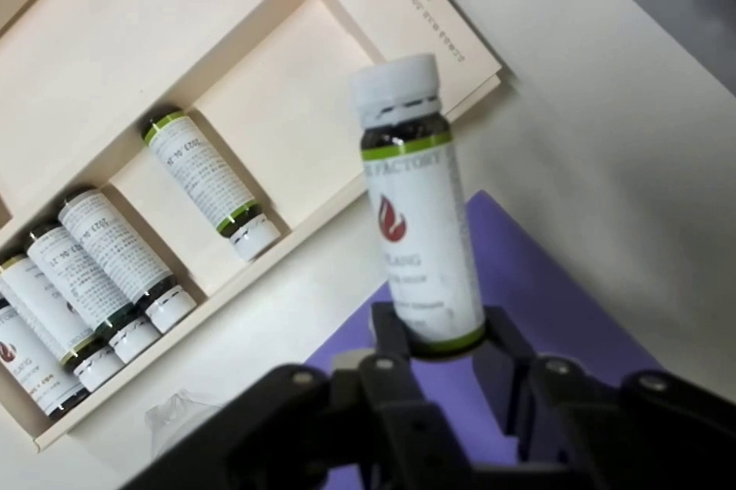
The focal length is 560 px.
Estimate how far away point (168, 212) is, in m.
0.287
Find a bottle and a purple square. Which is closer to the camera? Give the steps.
Bottle: at (429, 238), depth ~ 14.4 cm
Purple square: at (529, 269), depth ~ 27.6 cm
Compare the depths: 14.4 < 27.6
Closer to the camera: bottle
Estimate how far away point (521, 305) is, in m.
0.278
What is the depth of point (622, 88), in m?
0.261
